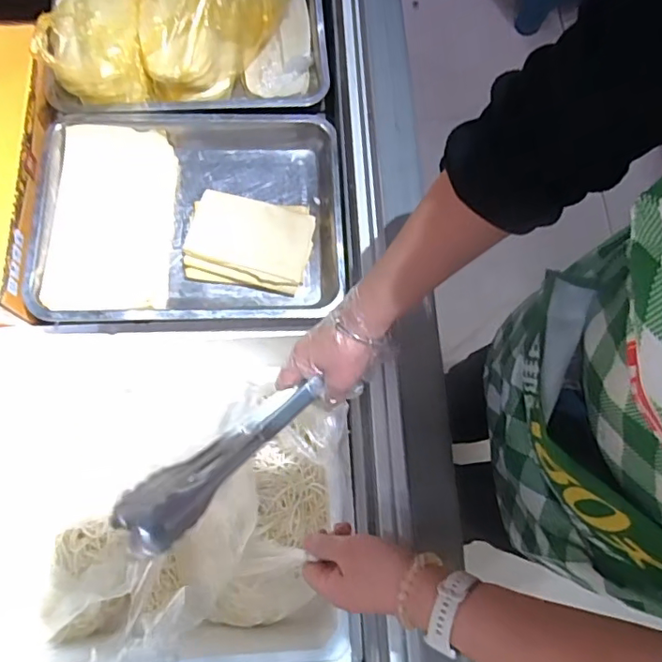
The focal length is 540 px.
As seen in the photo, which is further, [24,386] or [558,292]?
[24,386]

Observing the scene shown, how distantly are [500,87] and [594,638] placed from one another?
388 millimetres

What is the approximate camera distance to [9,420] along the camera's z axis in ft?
2.219

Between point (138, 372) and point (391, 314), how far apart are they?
1.360 feet

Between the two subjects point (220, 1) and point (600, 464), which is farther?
point (220, 1)

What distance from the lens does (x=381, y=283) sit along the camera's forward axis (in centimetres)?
48.7

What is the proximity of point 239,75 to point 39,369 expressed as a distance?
50.1 centimetres

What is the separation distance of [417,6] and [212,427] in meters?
1.417

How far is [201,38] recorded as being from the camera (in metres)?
0.704

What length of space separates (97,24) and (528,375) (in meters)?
0.650

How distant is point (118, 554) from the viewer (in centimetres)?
68.5

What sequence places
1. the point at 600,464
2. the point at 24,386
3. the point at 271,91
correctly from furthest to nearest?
the point at 271,91
the point at 24,386
the point at 600,464

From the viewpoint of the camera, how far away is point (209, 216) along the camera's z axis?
697 mm

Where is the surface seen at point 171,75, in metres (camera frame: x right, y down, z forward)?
(-0.222, -0.352, 0.719)

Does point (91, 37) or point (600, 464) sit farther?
point (91, 37)

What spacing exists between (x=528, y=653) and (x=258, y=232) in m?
0.525

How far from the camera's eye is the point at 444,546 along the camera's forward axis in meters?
0.522

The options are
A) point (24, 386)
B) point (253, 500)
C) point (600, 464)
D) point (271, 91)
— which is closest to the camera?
point (600, 464)

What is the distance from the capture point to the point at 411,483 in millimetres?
552

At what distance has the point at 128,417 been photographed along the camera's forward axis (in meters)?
0.754

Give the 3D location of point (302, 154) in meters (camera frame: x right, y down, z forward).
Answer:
(-0.044, -0.253, 0.755)

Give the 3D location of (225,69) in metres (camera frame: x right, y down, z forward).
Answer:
(-0.152, -0.370, 0.743)

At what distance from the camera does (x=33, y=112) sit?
27.05 inches
